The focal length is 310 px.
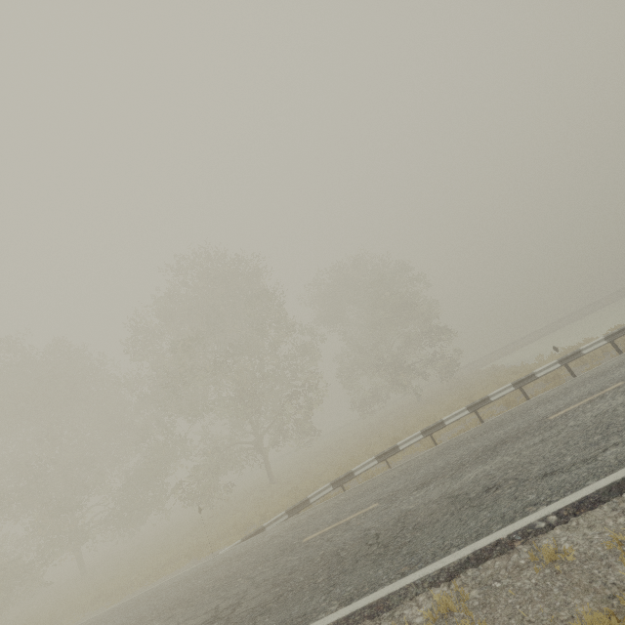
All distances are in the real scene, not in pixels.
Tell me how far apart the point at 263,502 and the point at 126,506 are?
1319cm

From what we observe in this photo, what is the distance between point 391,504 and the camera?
7934 millimetres

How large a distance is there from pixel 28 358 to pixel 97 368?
13.8ft

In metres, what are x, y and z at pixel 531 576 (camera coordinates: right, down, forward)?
(2.84, 3.42, 4.04)

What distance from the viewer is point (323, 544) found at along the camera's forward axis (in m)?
7.53

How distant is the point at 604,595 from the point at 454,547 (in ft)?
6.90

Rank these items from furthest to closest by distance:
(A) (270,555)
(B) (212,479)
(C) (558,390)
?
(B) (212,479), (C) (558,390), (A) (270,555)

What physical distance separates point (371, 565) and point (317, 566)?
1508 mm

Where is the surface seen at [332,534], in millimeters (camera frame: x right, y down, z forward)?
(503, 5579, 7848)

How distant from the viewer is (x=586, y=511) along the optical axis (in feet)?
15.3

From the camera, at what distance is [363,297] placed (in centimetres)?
3070

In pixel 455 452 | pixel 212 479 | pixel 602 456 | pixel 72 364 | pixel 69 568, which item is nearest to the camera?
pixel 602 456

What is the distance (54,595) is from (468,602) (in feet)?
95.2

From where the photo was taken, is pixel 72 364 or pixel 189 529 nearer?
pixel 189 529

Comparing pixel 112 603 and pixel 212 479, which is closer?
pixel 112 603

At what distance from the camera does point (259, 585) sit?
23.1 feet

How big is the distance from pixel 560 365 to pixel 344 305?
22.1 meters

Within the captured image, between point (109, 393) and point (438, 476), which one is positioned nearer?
point (438, 476)

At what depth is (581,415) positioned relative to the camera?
762cm

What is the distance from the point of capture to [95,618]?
36.6ft

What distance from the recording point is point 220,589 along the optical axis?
7.90 metres

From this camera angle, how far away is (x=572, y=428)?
716 cm
